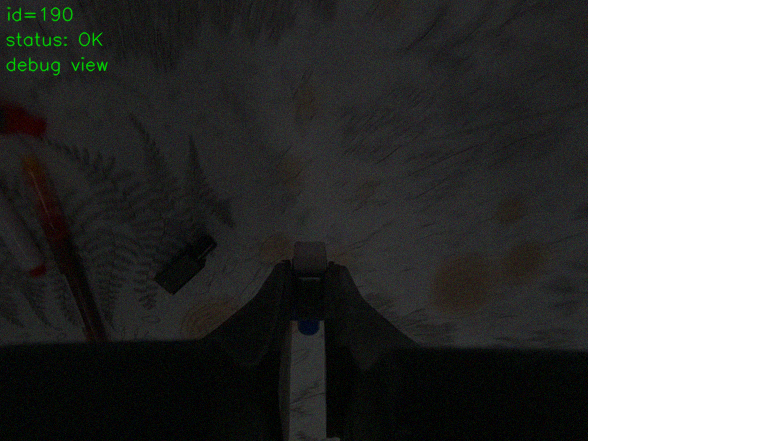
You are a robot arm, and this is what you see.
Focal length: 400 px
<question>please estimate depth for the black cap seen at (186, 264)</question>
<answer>Approx. 19.8 cm.</answer>
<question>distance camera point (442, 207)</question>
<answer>Approx. 21.7 cm.</answer>
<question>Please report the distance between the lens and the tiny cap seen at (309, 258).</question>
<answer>Approx. 13.7 cm.</answer>
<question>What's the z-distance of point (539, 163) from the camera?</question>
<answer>Approx. 21.6 cm.</answer>
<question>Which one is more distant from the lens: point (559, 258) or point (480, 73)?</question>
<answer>Point (559, 258).</answer>
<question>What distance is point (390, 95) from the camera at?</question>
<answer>Approx. 19.7 cm.</answer>
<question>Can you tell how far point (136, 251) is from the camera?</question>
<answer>Approx. 20.6 cm.</answer>
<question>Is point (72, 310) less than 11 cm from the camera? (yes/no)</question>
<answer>No.</answer>
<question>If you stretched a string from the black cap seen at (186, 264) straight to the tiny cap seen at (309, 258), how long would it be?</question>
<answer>Approx. 8.4 cm.</answer>
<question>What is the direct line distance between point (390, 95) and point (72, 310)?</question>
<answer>Approx. 19.8 cm.</answer>
